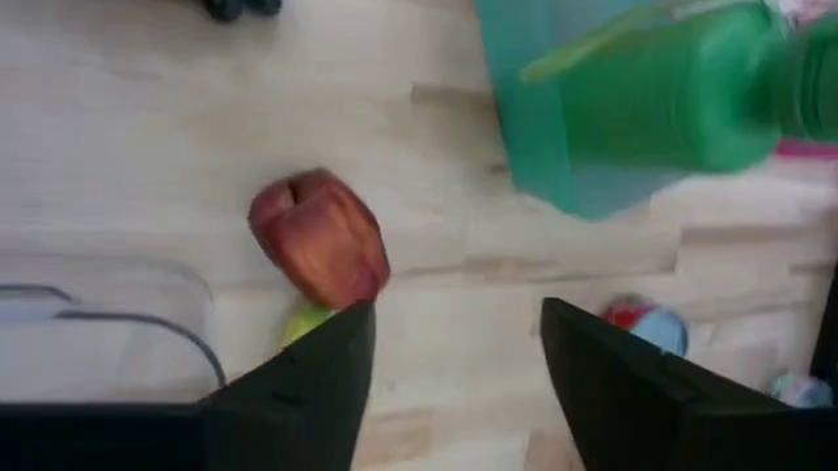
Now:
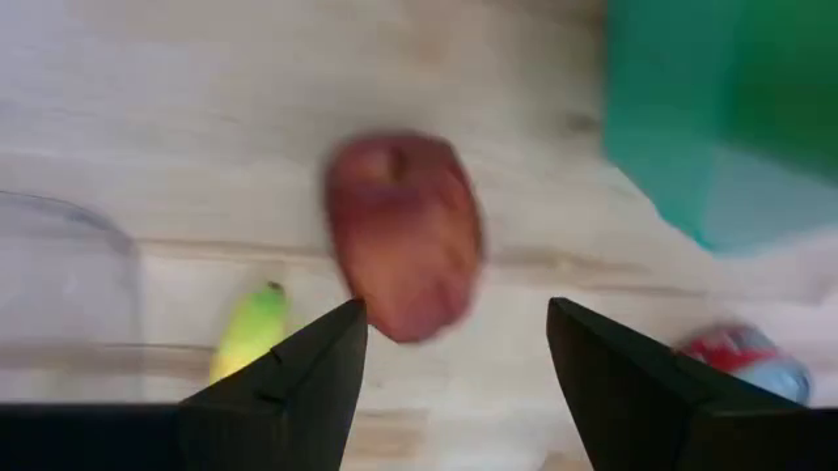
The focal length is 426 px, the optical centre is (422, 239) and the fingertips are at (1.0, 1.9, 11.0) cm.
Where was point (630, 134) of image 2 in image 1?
[527, 166]
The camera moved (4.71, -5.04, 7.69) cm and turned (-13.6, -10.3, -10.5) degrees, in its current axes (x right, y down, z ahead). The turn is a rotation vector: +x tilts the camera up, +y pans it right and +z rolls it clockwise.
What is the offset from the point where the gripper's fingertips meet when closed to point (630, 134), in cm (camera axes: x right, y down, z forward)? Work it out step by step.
Match in image 1: (527, 166)
Lens distortion: small
Corrected for the turn = (527, 166) rotated by (13.6, 10.3, 10.5) degrees = (647, 78)
Shift in y = 78 - 134 = -56 px
Pixels from centre = 78 - 239 = -161 px
Depth = (focal length * move down - pixels from centre * move ahead) / shift = (426 * (-5.04) - (-161) * 7.69) / (-56) = (-2147.04 - (-1238.09)) / (-56) = -908.95 / (-56) = 16.2 cm
Right of the camera = (x - centre x) * depth / focal length = (630 - 422) * 16.2 / 426 = 7.9 cm
Down from the camera = (y - centre y) * depth / focal length = (134 - 239) * 16.2 / 426 = -4.0 cm
From the fingertips = (right, down, depth) - fingertips = (7.9, -4.0, 16.2) - (1.0, 1.9, 11.0) = (6.9, -5.9, 5.2) cm
If I closed now, would that point be between the fingertips? no
